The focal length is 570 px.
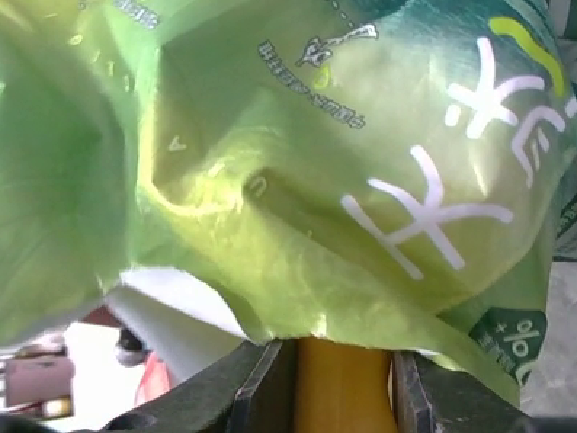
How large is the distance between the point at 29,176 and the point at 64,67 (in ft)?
0.11

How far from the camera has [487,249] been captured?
118 millimetres

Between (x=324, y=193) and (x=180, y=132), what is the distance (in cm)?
3.8

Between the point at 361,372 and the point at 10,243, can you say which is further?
the point at 10,243

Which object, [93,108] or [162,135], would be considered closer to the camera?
[162,135]

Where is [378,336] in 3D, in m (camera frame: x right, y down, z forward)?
(0.017, 0.023, 0.106)

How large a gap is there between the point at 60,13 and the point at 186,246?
0.10 meters

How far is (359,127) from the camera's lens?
0.13m

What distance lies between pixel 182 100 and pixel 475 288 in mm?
81

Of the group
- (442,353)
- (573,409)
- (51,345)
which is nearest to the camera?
(442,353)

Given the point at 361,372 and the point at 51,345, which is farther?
the point at 51,345

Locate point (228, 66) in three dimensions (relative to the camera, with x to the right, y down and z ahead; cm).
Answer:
(-1.4, -3.7, 14.6)

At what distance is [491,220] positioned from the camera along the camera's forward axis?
0.383 feet

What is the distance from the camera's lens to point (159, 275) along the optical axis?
13.8cm

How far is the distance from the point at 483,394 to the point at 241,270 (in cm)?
5.7

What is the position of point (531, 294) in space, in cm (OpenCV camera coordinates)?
(5.8, 1.9, 13.0)

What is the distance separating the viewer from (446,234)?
118 millimetres

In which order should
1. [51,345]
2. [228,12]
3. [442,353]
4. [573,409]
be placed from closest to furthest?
[442,353], [228,12], [573,409], [51,345]

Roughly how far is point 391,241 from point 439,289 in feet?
0.05

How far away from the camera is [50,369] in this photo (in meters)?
2.51

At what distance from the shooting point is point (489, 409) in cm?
7.6

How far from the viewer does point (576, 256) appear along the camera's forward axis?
0.19 metres

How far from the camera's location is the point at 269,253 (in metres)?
0.12
